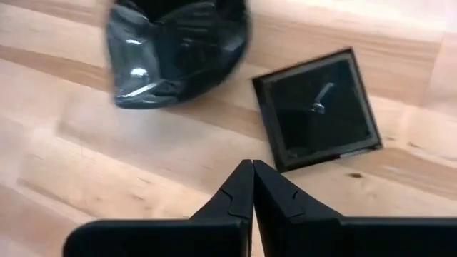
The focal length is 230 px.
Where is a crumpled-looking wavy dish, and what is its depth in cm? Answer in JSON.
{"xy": [175, 48], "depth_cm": 13.6}
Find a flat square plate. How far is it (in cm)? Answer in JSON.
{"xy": [319, 107], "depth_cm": 13.9}
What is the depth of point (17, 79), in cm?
18.3
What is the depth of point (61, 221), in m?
0.173
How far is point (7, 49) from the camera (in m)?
0.186
